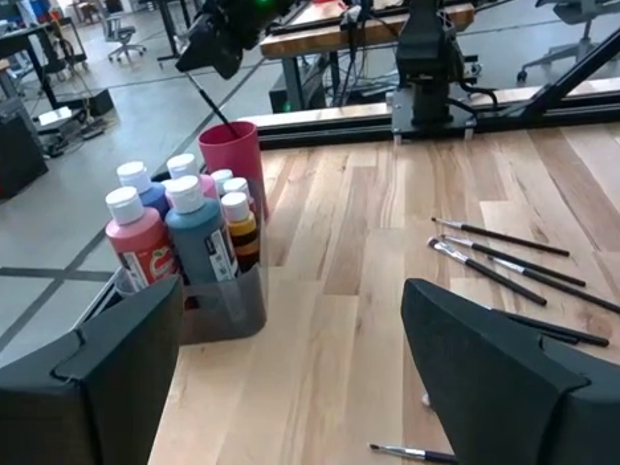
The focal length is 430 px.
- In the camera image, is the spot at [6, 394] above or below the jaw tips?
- In the camera image, the spot at [6, 394] is below the jaw tips.
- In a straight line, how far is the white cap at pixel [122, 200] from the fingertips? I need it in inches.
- Distance is 11.2 inches.
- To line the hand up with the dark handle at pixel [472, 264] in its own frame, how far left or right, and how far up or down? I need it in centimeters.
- The sideways and vertical offset from the gripper's axis to the dark handle at pixel [472, 264] is 21.1 centimeters to the right and 12.7 centimeters down.
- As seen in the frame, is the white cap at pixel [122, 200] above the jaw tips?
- Yes.
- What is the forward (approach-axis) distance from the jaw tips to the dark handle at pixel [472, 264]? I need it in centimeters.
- 30.5 centimeters in the pointing direction.
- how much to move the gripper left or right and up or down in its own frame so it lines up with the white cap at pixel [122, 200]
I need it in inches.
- The in-plane displacement from the gripper axis to the white cap at pixel [122, 200] amounts to 4.9 inches to the left and 1.7 inches down.
